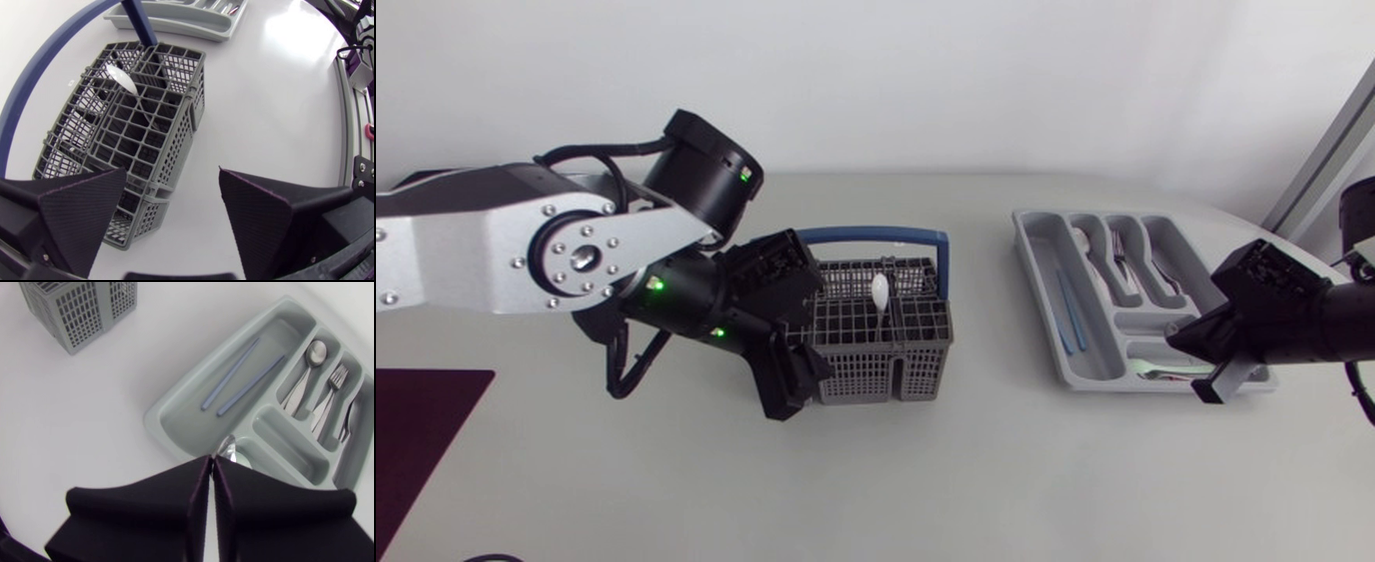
Operator: Which one is more in the foreground, pixel [85, 426] or the fork at [334, 388]? Reply in plain English.
Robot: The nearer one is pixel [85, 426].
Operator: Which one is more in the foreground, the spoon at [311, 363] or pixel [81, 315]? Reply in plain English.
Robot: The nearer one is pixel [81, 315].
Operator: Which one is more in the foreground, pixel [155, 315] or pixel [68, 462]? Reply in plain English.
Robot: The nearer one is pixel [68, 462].
Operator: I'd like the distance from the camera to pixel [41, 417]. Reply in plain English.
Robot: 0.230 metres, roughly.
Operator: I want to know how far pixel [187, 413] is from the spoon at [311, 363]. Reply in plain English.
Robot: Approximately 0.250 metres.
Operator: Along the viewing direction, how far away is pixel [187, 413]? Reply in plain English.
Robot: Roughly 0.260 metres.
